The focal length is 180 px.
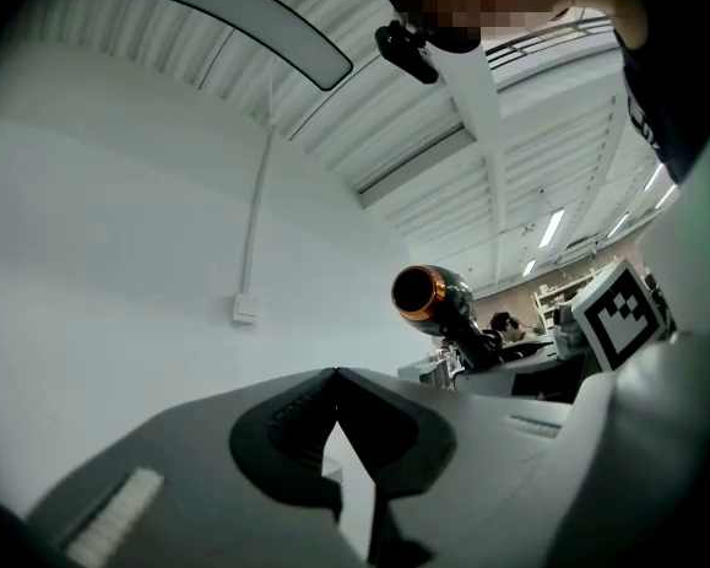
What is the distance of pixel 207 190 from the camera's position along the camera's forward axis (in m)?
0.540

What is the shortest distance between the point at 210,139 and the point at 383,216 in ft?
6.222

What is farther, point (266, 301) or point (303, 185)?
point (303, 185)

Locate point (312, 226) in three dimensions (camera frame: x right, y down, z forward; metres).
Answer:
(-0.238, -0.325, 0.990)

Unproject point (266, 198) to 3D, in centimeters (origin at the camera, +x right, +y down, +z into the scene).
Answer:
(-41.9, -41.5, 77.9)

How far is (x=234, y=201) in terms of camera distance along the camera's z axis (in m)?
0.631

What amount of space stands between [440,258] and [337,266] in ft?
9.842

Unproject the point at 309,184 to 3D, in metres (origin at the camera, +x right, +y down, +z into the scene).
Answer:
(-0.295, -0.667, 1.119)

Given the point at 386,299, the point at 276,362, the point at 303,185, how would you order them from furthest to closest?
the point at 386,299, the point at 303,185, the point at 276,362

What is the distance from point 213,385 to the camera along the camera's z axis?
394 millimetres

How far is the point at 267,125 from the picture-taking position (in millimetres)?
943

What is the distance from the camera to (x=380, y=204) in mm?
1730

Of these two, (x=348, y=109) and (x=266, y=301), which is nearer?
(x=266, y=301)

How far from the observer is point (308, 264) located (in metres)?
0.865

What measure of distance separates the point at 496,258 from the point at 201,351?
4885 mm

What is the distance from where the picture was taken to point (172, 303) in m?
0.372

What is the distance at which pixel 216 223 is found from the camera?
54.3 centimetres

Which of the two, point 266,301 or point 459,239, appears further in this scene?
point 459,239

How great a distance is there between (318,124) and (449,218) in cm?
204.9

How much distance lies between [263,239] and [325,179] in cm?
92.1

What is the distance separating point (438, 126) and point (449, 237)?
6.136 ft

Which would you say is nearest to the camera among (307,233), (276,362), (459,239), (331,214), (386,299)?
(276,362)

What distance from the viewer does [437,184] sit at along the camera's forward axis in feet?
5.825
